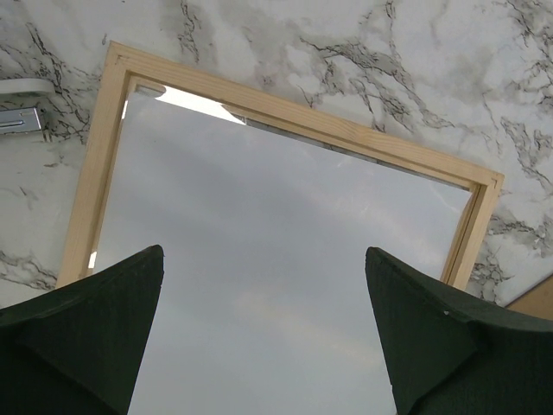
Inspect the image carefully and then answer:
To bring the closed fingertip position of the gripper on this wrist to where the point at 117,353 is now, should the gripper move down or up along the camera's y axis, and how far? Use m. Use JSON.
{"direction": "down", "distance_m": 0.026}

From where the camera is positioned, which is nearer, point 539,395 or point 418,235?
point 539,395

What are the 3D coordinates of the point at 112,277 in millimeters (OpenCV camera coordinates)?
(-52, 21, 105)

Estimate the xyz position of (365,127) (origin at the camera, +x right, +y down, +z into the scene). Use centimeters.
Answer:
(7.3, -7.2, 28.8)

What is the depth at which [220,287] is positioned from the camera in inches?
11.38

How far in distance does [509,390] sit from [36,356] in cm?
9.4

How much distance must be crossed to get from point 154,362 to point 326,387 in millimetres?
164

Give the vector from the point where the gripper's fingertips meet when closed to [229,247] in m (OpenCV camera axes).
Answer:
(-0.035, 0.011, 0.135)

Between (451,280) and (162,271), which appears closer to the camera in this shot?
(162,271)

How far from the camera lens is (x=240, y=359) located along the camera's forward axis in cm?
30.5

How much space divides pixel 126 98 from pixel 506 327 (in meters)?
0.264

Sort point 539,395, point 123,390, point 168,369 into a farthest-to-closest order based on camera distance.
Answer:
point 168,369
point 123,390
point 539,395

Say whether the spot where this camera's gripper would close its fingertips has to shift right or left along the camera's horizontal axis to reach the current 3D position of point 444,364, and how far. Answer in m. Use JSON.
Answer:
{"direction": "right", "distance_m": 0.046}

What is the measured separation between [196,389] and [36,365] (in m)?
0.264

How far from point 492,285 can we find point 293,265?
217 mm

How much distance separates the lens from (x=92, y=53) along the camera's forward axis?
23.8 centimetres

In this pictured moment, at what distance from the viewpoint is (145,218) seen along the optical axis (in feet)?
0.873

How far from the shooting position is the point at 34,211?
0.816 feet

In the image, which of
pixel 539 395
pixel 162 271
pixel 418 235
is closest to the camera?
pixel 539 395

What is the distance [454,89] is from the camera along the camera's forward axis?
0.301 m

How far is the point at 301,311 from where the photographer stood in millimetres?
309

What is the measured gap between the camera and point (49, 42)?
232 millimetres

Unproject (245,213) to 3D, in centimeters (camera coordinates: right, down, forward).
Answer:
(-2.8, 0.2, 28.2)

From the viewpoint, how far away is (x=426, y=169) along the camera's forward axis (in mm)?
309

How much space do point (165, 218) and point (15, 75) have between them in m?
0.140

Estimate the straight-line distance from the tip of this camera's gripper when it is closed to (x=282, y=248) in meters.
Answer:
0.146

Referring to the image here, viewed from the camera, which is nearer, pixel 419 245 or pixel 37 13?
pixel 37 13
